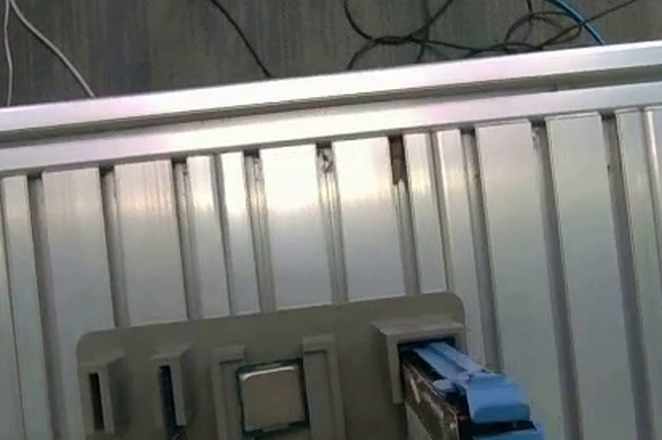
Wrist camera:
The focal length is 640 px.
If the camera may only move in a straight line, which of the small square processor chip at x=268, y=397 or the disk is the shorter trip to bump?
the disk
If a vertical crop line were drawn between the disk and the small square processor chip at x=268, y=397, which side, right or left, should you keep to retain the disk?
right
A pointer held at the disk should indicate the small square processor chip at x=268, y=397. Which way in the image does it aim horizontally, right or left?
left
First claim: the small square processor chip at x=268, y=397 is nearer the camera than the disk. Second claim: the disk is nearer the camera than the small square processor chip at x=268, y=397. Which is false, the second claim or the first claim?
the first claim
